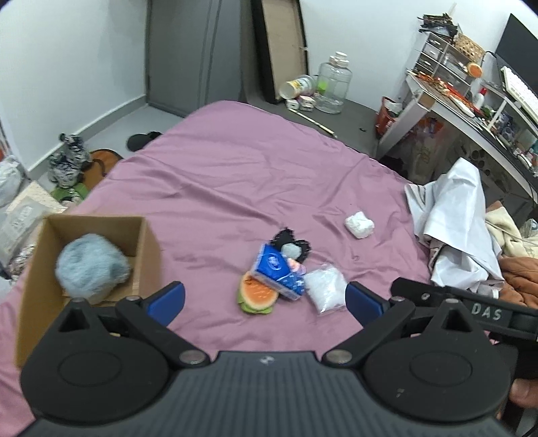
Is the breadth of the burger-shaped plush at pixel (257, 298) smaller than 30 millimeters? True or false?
False.

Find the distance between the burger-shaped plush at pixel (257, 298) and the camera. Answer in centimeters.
Depth: 29.9 centimeters.

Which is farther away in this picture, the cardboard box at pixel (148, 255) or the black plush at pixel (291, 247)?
It would be the black plush.

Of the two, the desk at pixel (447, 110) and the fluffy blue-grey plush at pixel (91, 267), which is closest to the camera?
The fluffy blue-grey plush is closer to the camera.

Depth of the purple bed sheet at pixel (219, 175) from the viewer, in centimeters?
The purple bed sheet at pixel (219, 175) sits about 44.5 centimeters away.

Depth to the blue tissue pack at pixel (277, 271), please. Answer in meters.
Its depth is about 0.305 meters.

